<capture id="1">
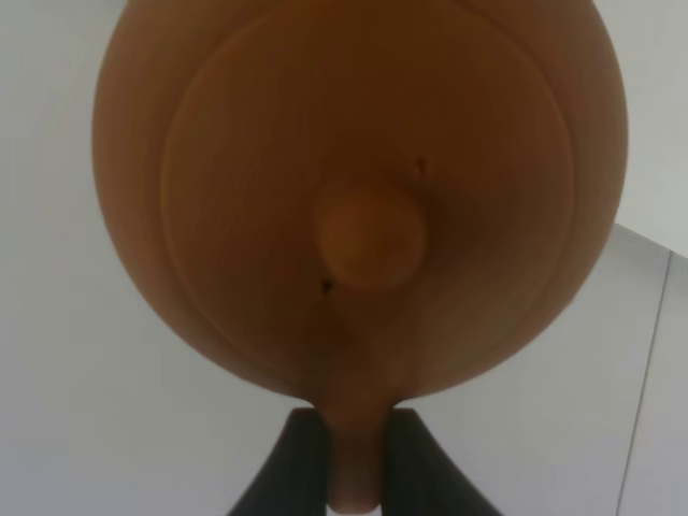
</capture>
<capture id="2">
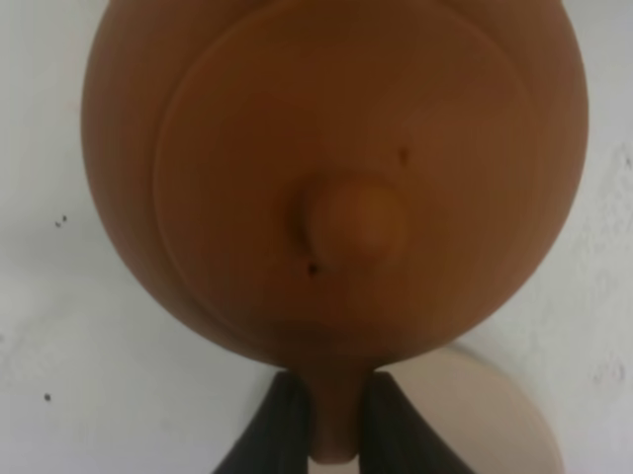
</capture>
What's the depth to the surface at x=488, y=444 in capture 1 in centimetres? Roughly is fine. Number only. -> 33
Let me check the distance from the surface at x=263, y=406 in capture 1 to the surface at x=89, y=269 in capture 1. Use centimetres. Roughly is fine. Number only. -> 11
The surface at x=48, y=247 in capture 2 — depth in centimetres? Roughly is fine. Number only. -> 23
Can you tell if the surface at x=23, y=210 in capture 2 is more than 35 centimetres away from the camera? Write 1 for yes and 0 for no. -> 0
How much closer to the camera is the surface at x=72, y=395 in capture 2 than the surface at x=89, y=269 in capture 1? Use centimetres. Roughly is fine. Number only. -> 4
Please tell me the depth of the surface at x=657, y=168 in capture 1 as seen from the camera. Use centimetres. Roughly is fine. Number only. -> 26
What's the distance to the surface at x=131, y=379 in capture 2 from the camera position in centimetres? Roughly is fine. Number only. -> 24
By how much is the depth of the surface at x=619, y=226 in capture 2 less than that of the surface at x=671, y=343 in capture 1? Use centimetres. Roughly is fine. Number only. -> 13
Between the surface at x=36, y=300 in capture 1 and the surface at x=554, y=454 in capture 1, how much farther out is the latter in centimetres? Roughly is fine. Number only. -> 5
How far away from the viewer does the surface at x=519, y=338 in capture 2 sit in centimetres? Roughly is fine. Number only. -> 22
